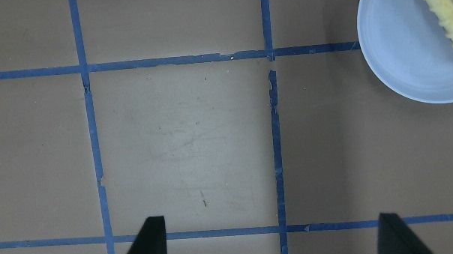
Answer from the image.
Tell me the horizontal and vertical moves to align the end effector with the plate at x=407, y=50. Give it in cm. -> Needs 18.9cm right and 8.6cm up to point at the plate at x=407, y=50.
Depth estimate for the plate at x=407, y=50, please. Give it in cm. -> Around 42.8cm.
